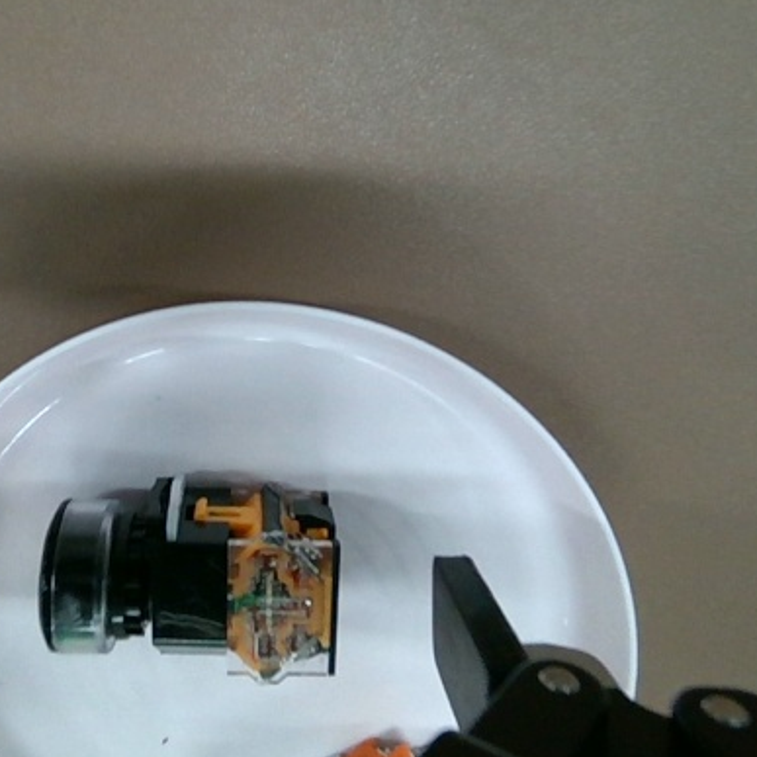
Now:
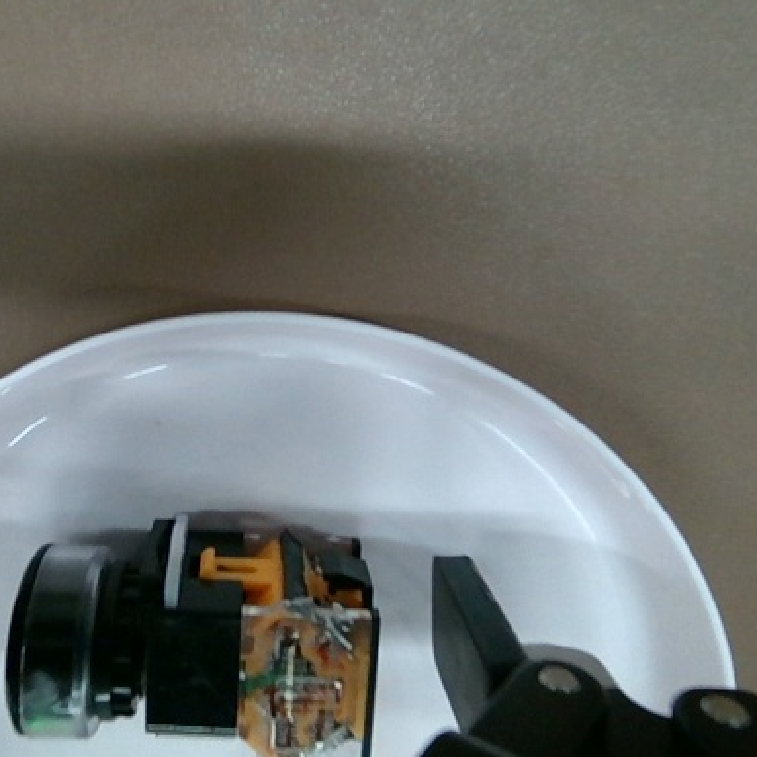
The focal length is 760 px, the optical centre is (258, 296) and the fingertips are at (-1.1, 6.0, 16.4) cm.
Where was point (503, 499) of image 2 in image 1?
[448, 460]
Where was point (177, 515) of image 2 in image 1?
[175, 474]
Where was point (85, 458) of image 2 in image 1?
[98, 428]
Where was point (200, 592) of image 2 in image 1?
[195, 530]
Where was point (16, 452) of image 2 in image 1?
[40, 425]
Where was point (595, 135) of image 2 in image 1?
[509, 155]
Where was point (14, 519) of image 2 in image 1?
[41, 478]
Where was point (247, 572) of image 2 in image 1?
[233, 516]
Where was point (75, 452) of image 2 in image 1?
[89, 423]
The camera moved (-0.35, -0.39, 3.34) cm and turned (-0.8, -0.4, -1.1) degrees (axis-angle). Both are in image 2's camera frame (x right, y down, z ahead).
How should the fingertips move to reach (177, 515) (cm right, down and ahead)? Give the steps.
In image 1: (175, 474)
Lens distortion: small
Without the rotation = (175, 474) rotated by (0.8, 0.4, 1.1) degrees = (177, 461)
Shift in y = 461 - 515 = -54 px
Pixels from centre = 461 - 296 = 165 px
Depth = (focal length · move down - pixels from centre · move ahead) / shift = (760 · (-0.39) - 165 · 3.34) / (-54) = (-296.4 - 551.1) / (-54) = -847.5 / (-54) = 15.7 cm
Right of the camera = (x - centre x) · depth / focal length = (177 - 258) · 15.7 / 760 = -1.7 cm
Down from the camera = (y - centre y) · depth / focal length = (515 - 296) · 15.7 / 760 = 4.5 cm
Offset = (right, down, depth) - fingertips = (-1.7, 4.5, 15.7) - (-1.1, 6.0, 16.4) = (-0.6, -1.5, -0.7) cm
Between the fingers? maybe
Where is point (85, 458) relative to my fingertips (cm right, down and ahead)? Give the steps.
In image 1: (98, 428)
Lens distortion: small
Without the rotation = (98, 428) rotated by (0.8, 0.4, 1.1) degrees = (102, 414)
Shift in y = 414 - 458 = -44 px
Pixels from centre = 414 - 296 = 118 px
Depth = (focal length · move down - pixels from centre · move ahead) / shift = (760 · (-0.39) - 118 · 3.34) / (-44) = (-296.4 - 394.12) / (-44) = -690.52 / (-44) = 15.7 cm
Right of the camera = (x - centre x) · depth / focal length = (85 - 258) · 15.7 / 760 = -3.6 cm
Down from the camera = (y - centre y) · depth / focal length = (458 - 296) · 15.7 / 760 = 3.3 cm
Offset = (right, down, depth) - fingertips = (-3.6, 3.3, 15.7) - (-1.1, 6.0, 16.4) = (-2.5, -2.7, -0.7) cm
Between the fingers? no
